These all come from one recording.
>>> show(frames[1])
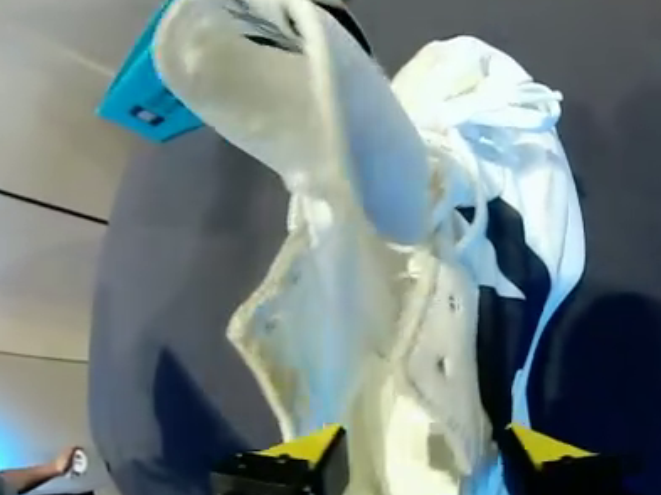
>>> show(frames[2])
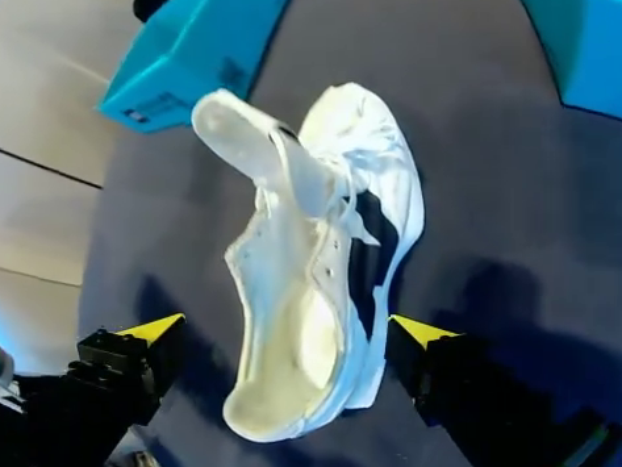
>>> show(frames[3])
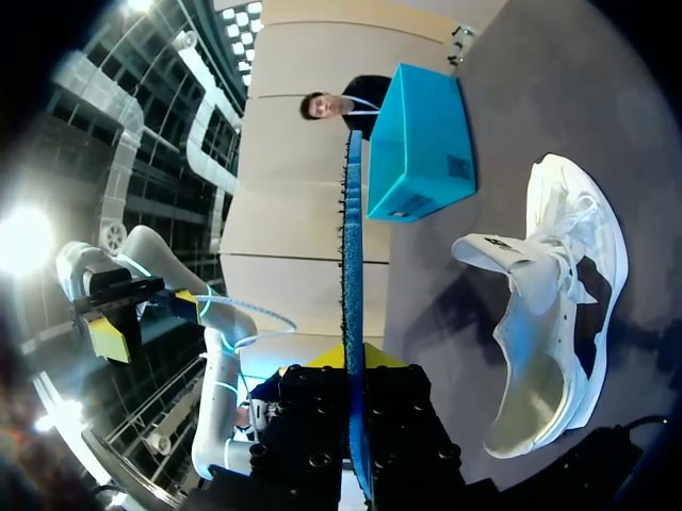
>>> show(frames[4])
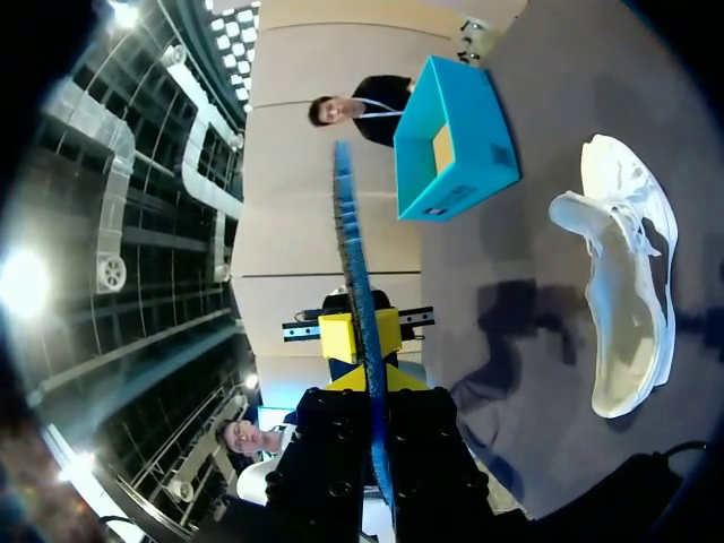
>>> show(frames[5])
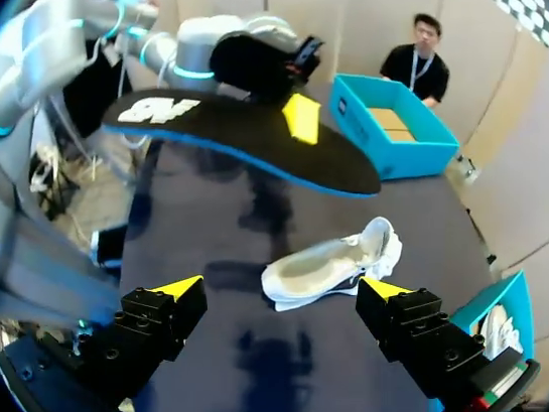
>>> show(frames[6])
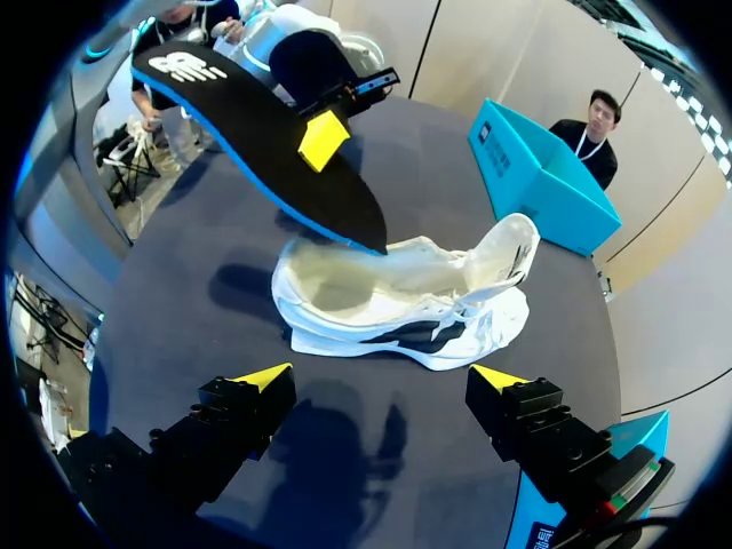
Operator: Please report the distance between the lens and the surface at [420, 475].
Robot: 19.5 cm
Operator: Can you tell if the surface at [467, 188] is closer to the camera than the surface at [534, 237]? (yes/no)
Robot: no
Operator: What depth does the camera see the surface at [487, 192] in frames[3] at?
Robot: 32.0 cm
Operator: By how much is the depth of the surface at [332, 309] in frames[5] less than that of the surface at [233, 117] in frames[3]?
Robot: 448.2 cm
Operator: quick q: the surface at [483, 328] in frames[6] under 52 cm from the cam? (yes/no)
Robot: yes
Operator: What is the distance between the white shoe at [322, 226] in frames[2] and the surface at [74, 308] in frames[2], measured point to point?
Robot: 204.4 cm
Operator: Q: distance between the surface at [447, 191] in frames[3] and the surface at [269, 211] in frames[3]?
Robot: 157.2 cm
